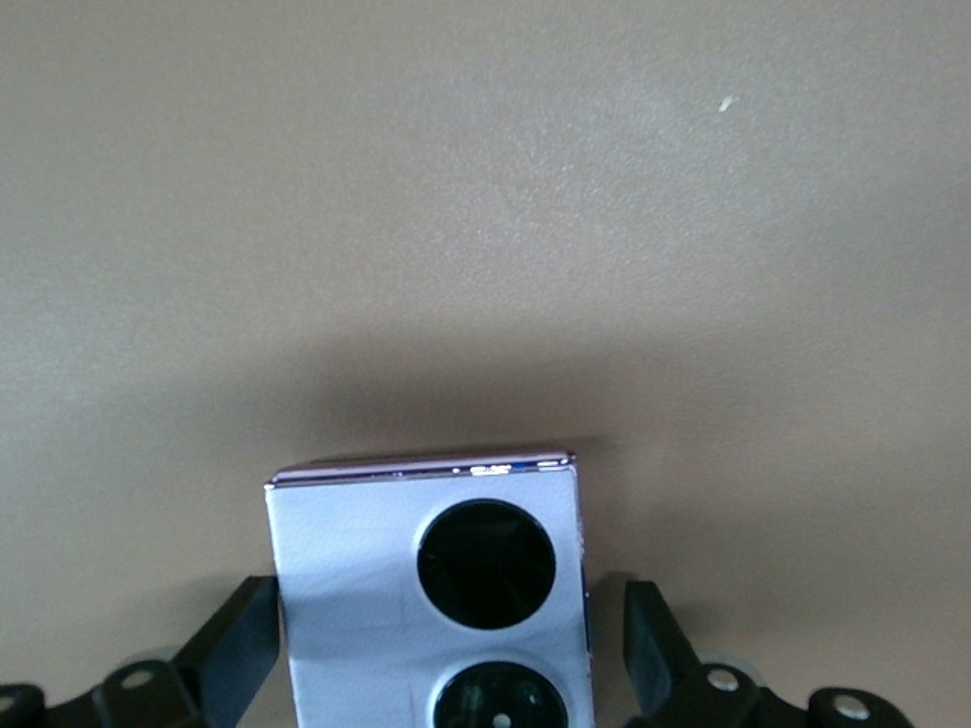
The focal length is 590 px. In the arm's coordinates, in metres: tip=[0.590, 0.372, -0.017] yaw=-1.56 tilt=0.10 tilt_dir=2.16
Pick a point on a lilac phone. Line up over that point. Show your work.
Lilac phone: at (433, 607)
Spot straight below the gripper: (453, 592)
Error right in the image ≈ -0.001 m
Error up in the image ≈ 0.011 m (measured parallel to the ground, though from here the point appears below the landing spot)
Image right, in the arm's axes = (cos(yaw), sin(yaw)) = (cos(-1.56), sin(-1.56)) = (0.011, -1.000)
Image up, in the arm's axes = (-sin(yaw), cos(yaw)) = (1.000, 0.011)
Move = error right × image right + error up × image up = -0.001 × (0.011, -1.000) + 0.011 × (1.000, 0.011) = (0.011, 0.001) m
Target = tip + move = (0.590, 0.372) + (0.011, 0.001) = (0.601, 0.373) m
Length of the move = √(0.011² + 0.001²) = 0.011 m
Lined up before the move (within 0.02 m)? 0.011 < 0.02, so yes
